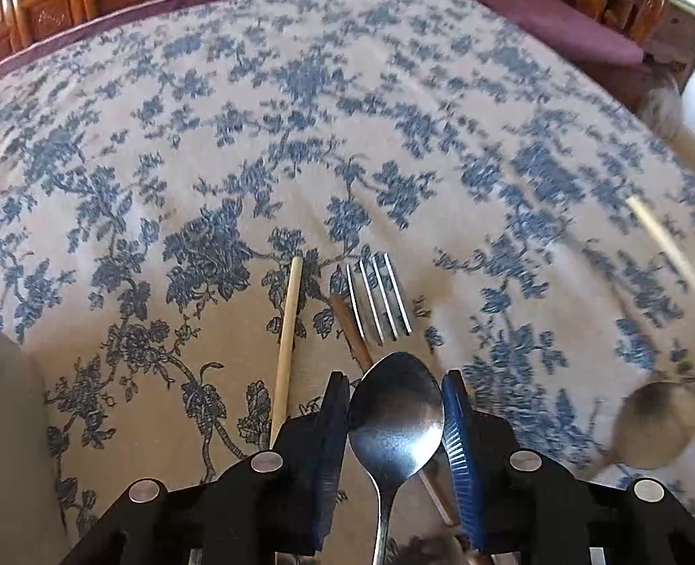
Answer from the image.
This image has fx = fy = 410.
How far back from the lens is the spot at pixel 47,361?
About 171 millimetres
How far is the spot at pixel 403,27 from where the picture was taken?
About 409 millimetres
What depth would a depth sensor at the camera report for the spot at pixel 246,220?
About 226 millimetres
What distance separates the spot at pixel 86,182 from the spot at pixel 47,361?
About 133 millimetres
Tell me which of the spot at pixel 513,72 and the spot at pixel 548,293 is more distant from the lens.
The spot at pixel 513,72
